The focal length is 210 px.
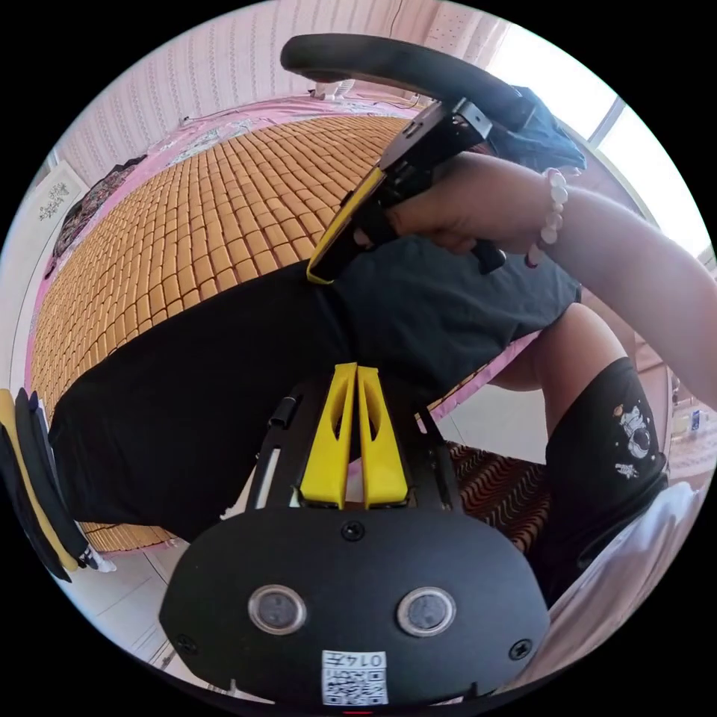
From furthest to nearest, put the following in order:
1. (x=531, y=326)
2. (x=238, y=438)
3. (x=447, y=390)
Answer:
(x=531, y=326) → (x=447, y=390) → (x=238, y=438)

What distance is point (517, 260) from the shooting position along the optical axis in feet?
0.803

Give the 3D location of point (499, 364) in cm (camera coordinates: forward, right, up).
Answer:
(23.3, 17.6, 0.1)

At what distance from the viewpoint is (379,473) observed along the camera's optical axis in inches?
2.60

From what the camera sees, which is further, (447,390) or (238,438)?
(447,390)

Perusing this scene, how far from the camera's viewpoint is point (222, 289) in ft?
0.598

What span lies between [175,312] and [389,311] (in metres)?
0.227

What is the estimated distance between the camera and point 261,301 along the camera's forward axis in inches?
6.80

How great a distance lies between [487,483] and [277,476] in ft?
1.303

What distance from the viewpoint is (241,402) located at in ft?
0.497

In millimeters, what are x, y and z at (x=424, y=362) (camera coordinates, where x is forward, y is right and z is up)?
(178, 56, 2)

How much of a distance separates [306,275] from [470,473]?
0.451 meters

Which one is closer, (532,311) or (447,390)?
(447,390)

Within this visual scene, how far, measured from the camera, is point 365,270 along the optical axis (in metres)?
0.195

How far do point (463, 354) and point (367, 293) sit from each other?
108 millimetres

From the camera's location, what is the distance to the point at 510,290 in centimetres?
22.4

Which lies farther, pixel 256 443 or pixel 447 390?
pixel 447 390

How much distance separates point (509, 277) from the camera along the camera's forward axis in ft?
0.753

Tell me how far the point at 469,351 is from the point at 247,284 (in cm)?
22.5

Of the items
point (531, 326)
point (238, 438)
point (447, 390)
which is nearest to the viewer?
point (238, 438)

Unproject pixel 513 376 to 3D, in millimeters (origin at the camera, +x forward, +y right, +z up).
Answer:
(383, 331, -23)

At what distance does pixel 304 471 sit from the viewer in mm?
66

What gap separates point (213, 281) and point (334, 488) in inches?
9.11
